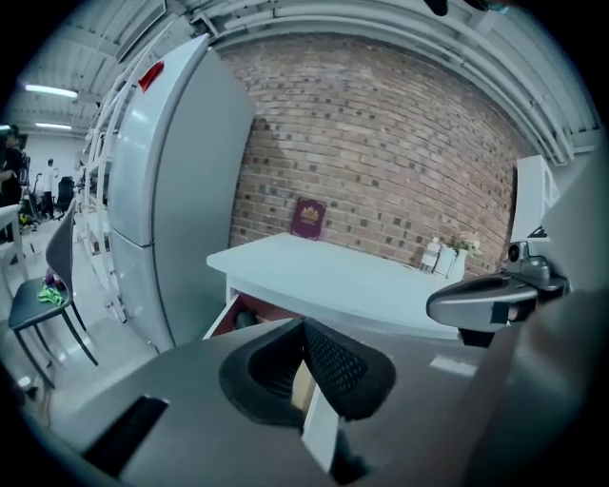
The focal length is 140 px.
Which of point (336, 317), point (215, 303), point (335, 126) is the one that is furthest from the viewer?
point (215, 303)

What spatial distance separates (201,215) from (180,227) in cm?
12.6

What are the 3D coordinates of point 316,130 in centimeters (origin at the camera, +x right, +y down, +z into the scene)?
(7.3, -67.4, 71.6)

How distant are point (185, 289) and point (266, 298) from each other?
555 millimetres

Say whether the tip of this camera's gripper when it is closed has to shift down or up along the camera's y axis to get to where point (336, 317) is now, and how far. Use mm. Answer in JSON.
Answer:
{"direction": "down", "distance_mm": 126}

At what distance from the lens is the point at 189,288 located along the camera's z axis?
0.615 m

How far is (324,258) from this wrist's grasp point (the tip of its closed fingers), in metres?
0.449

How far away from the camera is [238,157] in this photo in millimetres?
714

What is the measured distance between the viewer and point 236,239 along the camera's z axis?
0.931 metres

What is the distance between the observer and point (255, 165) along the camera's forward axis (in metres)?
0.815

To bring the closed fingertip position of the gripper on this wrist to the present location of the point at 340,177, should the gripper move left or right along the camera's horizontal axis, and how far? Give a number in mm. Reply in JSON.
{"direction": "right", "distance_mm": 195}

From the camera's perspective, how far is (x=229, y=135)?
583 millimetres

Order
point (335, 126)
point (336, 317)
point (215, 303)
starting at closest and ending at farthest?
point (336, 317) < point (335, 126) < point (215, 303)

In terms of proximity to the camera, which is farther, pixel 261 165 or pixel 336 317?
pixel 261 165

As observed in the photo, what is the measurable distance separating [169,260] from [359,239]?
3.112 feet

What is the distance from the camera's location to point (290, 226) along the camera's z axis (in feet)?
2.646

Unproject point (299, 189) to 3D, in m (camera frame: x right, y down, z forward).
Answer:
(-0.028, -0.320, 0.804)

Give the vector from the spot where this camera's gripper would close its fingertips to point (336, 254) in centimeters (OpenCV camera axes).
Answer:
(13.9, -0.9, 53.3)

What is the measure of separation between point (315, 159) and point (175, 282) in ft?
3.154

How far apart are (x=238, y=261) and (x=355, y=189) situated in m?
0.702

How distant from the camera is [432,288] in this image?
1.572 feet

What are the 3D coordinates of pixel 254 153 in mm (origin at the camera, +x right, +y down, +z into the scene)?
(-314, -581, 799)

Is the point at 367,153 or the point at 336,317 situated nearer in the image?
the point at 336,317

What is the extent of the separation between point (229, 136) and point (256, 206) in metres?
0.430

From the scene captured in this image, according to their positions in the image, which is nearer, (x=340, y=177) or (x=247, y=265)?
(x=247, y=265)

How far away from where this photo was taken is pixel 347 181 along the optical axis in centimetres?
75.0

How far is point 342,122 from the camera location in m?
0.680
